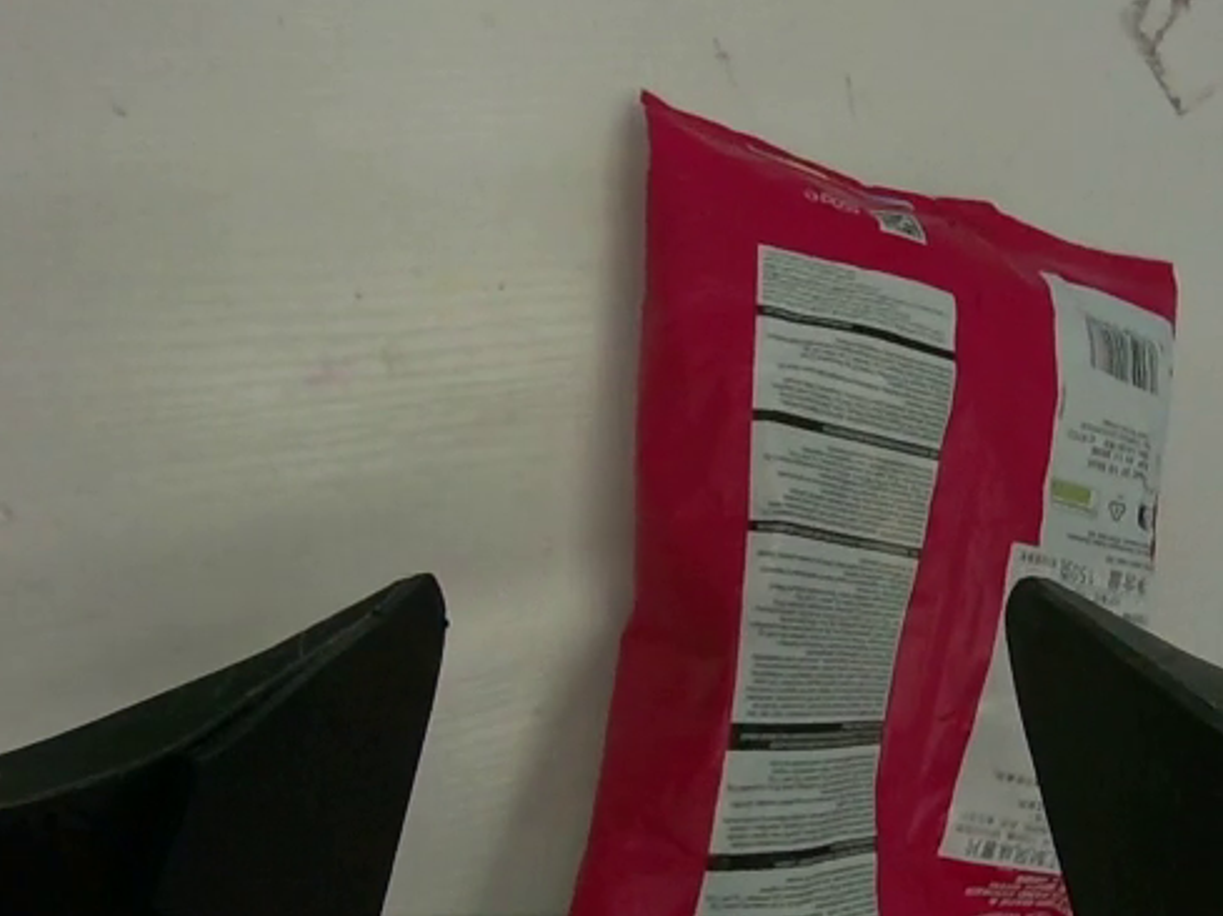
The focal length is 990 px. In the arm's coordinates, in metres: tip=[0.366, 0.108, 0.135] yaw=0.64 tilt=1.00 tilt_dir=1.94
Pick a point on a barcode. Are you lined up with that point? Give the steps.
Barcode: at (1126, 356)
Going straight down, the gripper lands at: (552, 582)
Offset right in the image ≈ 0.172 m
Offset up in the image ≈ 0.068 m
Image right, in the arm's axes = (cos(yaw), sin(yaw)) = (cos(0.64), sin(0.64)) = (0.802, 0.597)
Image up, in the arm's axes = (-sin(yaw), cos(yaw)) = (-0.597, 0.802)
Move = offset right · image right + offset up · image up = 0.172 · (0.802, 0.597) + 0.068 · (-0.597, 0.802) = (0.097, 0.157) m
Target = tip + move = (0.366, 0.108) + (0.097, 0.157) = (0.463, 0.265) m
Length of the move = √(0.097² + 0.157²) = 0.185 m
Lined up (within 0.02 m)? 0.185 ≥ 0.02, so no
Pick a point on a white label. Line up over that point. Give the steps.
White label: at (854, 376)
Going straight down, the gripper lands at: (552, 582)
Offset right in the image ≈ 0.067 m
Offset up in the image ≈ 0.052 m
Image right, in the arm's axes = (cos(yaw), sin(yaw)) = (cos(0.64), sin(0.64)) = (0.802, 0.597)
Image up, in the arm's axes = (-sin(yaw), cos(yaw)) = (-0.597, 0.802)
Move = offset right · image right + offset up · image up = 0.067 · (0.802, 0.597) + 0.052 · (-0.597, 0.802) = (0.023, 0.082) m
Target = tip + move = (0.366, 0.108) + (0.023, 0.082) = (0.389, 0.190) m
Length of the move = √(0.023² + 0.082²) = 0.085 m
Lined up already (within 0.02 m)? 0.085 ≥ 0.02, so no
